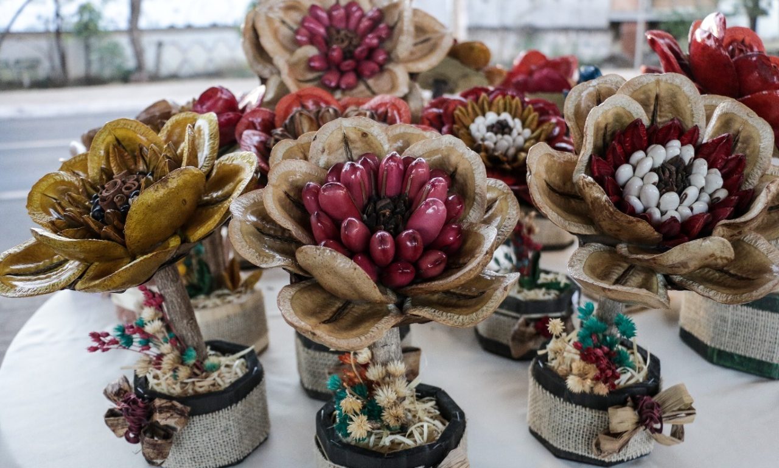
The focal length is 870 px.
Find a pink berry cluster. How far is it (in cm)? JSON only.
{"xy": [387, 216], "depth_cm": 53.7}
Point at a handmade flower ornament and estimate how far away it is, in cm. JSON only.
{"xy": [377, 231], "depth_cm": 52.7}
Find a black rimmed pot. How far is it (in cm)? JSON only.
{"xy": [528, 311], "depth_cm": 78.9}
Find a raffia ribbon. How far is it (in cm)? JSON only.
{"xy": [647, 420], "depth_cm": 60.9}
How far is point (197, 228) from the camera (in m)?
0.586
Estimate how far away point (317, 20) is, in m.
0.820
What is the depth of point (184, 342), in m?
0.679
